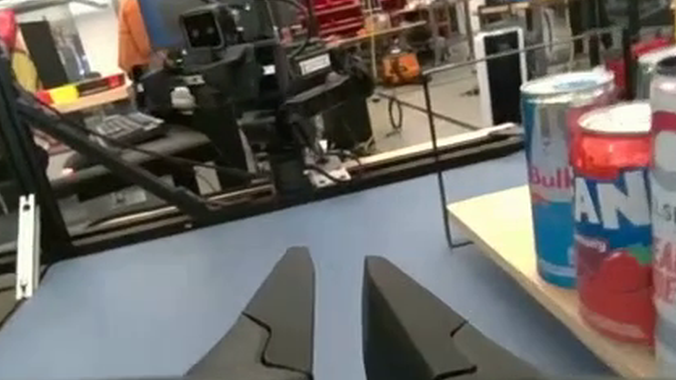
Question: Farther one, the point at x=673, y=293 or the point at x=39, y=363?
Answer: The point at x=39, y=363.

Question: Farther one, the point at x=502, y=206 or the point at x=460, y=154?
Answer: The point at x=460, y=154.

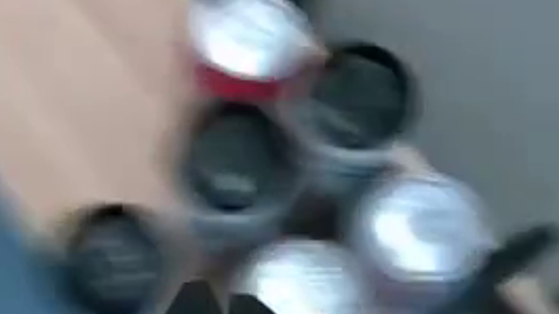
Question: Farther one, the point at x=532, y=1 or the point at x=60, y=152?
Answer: The point at x=532, y=1.

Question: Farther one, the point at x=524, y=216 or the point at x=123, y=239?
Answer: The point at x=524, y=216.

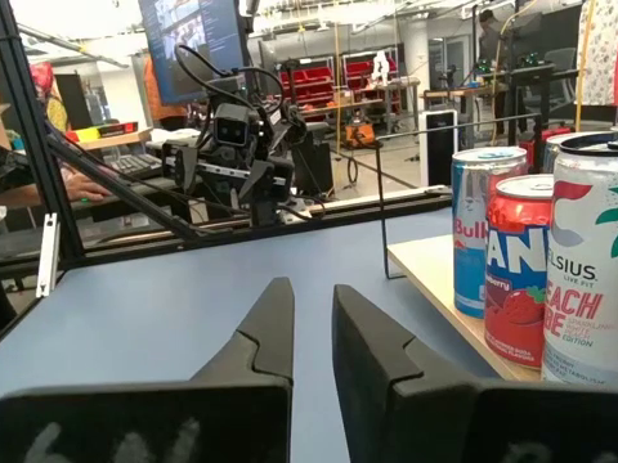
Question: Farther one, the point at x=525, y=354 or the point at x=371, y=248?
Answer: The point at x=371, y=248.

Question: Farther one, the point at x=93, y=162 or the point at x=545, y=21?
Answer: The point at x=545, y=21.

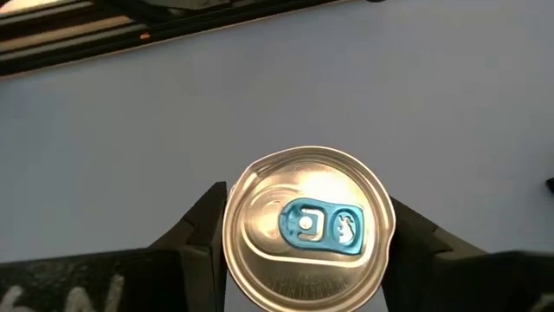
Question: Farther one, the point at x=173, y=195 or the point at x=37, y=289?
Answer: The point at x=173, y=195.

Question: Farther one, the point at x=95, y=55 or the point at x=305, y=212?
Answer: The point at x=95, y=55.

